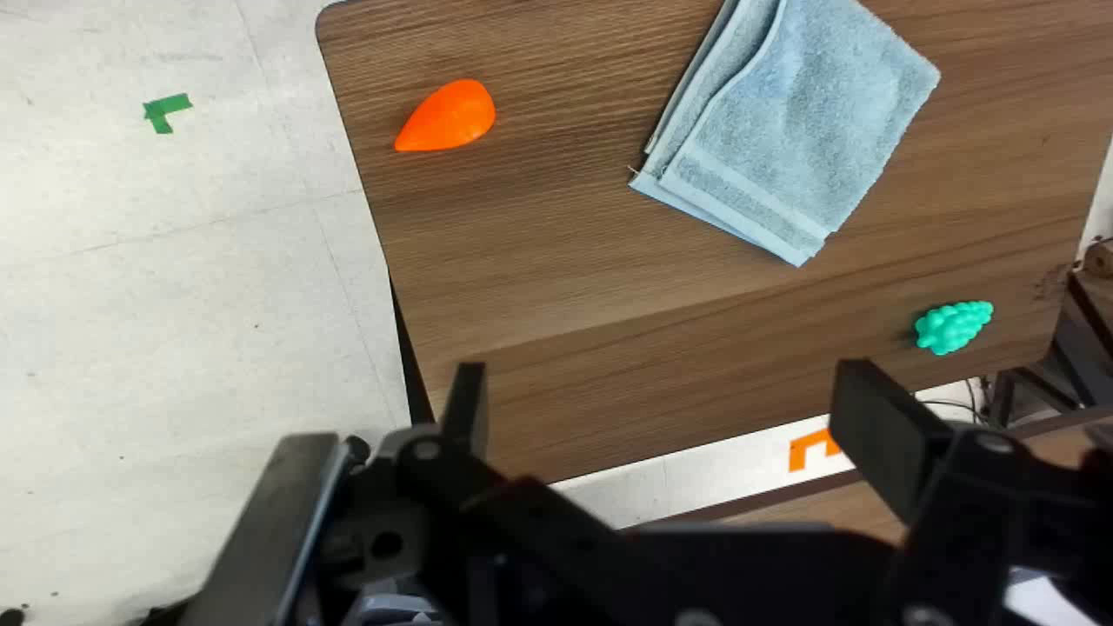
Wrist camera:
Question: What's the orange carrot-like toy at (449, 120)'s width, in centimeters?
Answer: 3.7 centimeters

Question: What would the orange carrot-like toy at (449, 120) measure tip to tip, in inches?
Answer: 2.8 inches

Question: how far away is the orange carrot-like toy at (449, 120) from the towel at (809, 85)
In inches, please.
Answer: 10.4 inches

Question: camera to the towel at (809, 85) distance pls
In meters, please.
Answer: 0.472 meters

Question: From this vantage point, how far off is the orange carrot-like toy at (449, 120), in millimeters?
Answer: 431 millimeters

